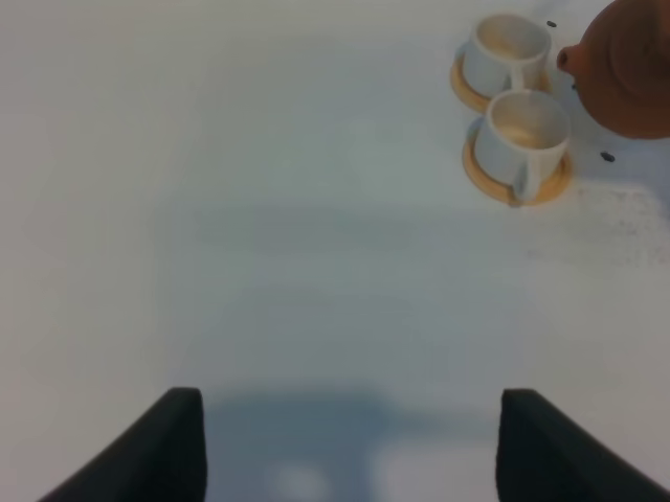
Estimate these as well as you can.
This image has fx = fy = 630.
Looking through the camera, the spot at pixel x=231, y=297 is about 36.7 cm away.
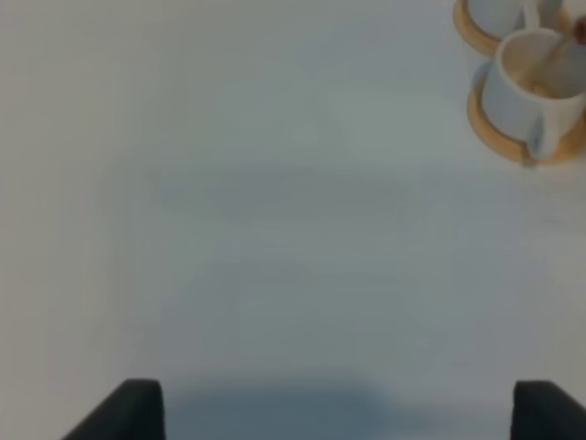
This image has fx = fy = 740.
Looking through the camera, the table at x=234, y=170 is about 40.2 cm away.
